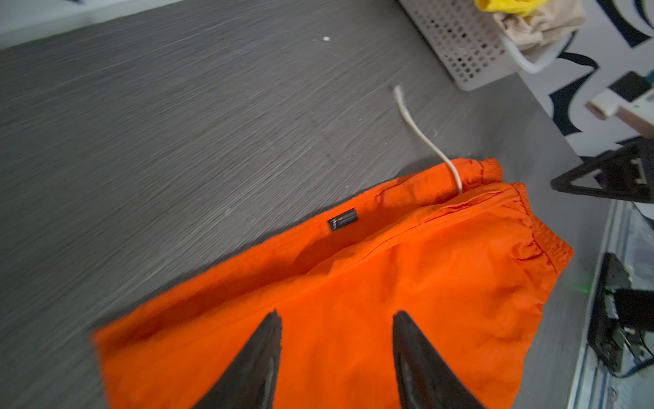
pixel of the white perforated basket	(456, 43)
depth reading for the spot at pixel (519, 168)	16.7 inches
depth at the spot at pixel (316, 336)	8.9 inches
